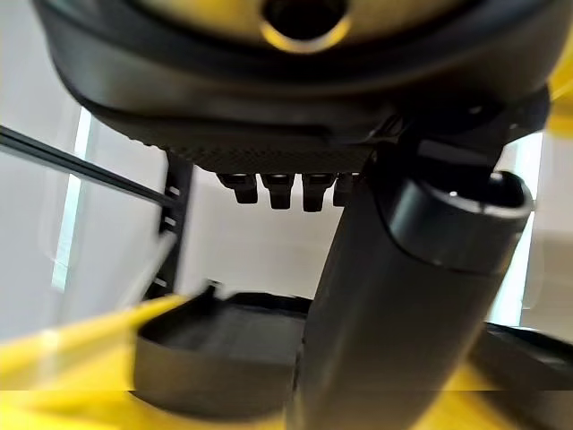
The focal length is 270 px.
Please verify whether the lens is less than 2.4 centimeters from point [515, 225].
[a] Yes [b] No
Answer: [b]
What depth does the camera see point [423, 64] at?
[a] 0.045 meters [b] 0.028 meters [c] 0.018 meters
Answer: [a]
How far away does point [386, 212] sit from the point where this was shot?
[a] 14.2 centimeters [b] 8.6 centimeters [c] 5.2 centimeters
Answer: [c]
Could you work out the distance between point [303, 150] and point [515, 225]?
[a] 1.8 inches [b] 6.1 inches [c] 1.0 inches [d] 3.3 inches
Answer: [a]
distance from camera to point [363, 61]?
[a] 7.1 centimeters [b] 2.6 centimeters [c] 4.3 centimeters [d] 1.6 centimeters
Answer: [c]
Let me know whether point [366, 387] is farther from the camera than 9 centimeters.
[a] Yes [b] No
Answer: [b]
